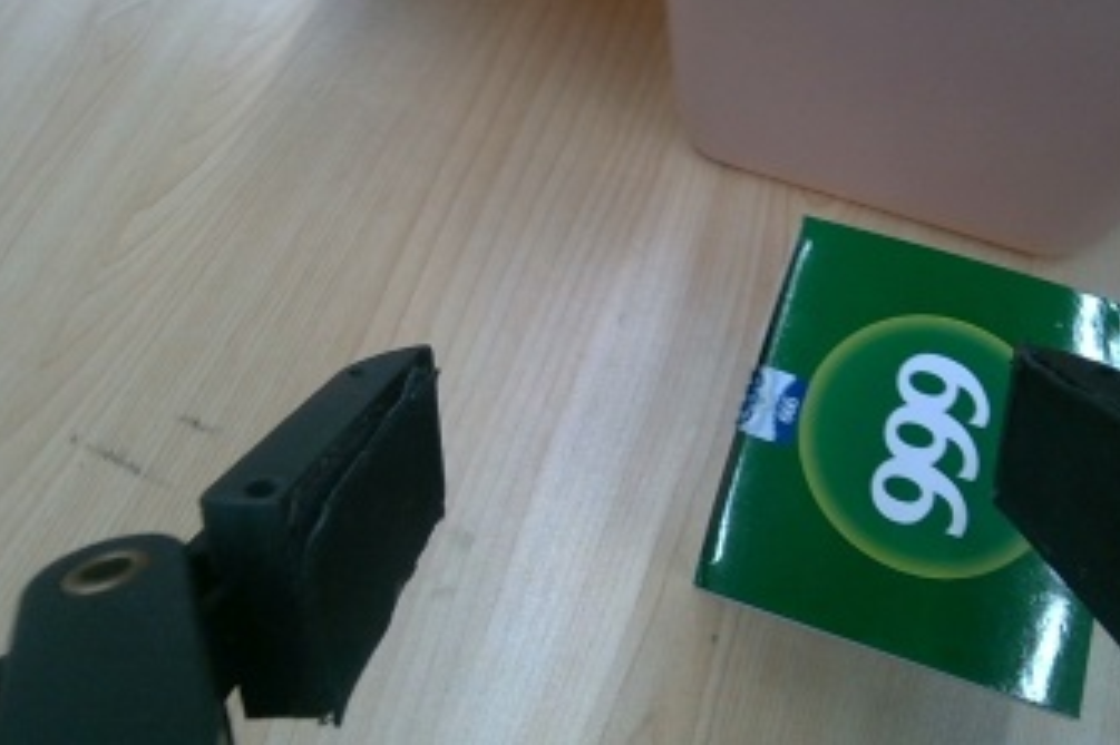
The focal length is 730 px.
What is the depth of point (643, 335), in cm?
24.3
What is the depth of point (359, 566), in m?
0.074
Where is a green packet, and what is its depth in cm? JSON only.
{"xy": [864, 542], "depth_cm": 14.5}
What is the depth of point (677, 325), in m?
0.243
